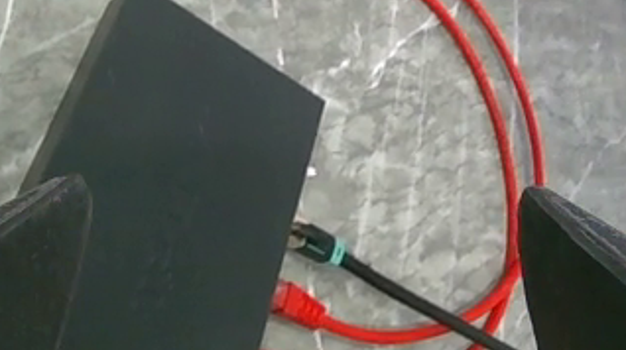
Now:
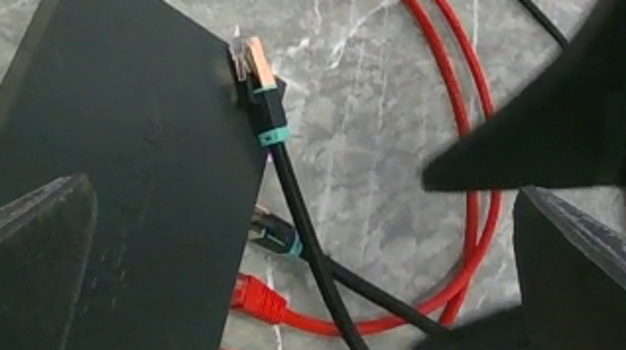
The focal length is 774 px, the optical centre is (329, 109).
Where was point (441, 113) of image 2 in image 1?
[481, 131]
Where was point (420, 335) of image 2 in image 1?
[461, 345]
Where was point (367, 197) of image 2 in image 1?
[406, 211]
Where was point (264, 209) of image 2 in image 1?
[304, 220]
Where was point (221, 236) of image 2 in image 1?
[261, 245]
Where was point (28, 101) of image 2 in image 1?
[84, 116]
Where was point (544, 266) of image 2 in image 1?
on the gripper
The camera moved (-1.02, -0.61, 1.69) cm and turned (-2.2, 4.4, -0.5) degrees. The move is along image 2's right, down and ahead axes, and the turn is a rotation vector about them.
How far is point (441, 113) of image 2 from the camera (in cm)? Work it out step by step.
Same point in image 1: (481, 131)
Lens distortion: small
Corrected for the turn = (481, 131) rotated by (2.2, -4.4, 0.5) degrees = (420, 102)
Parallax in x = 420 - 441 = -21 px
Pixels from centre = 420 - 329 = 91 px
Depth = (focal length * move right - pixels from centre * move ahead) / parallax = (774 * (-1.02) - 91 * 1.69) / (-21) = (-789.48 - 153.79) / (-21) = -943.27 / (-21) = 44.9 cm
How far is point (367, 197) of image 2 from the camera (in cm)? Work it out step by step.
Same point in image 1: (406, 211)
Lens distortion: small
Corrected for the turn = (406, 211) rotated by (2.2, -4.4, 0.5) degrees = (345, 181)
Parallax in x = 345 - 367 = -22 px
Pixels from centre = 345 - 329 = 16 px
Depth = (focal length * move right - pixels from centre * move ahead) / parallax = (774 * (-1.02) - 16 * 1.69) / (-22) = (-789.48 - 27.04) / (-22) = -816.52 / (-22) = 37.1 cm
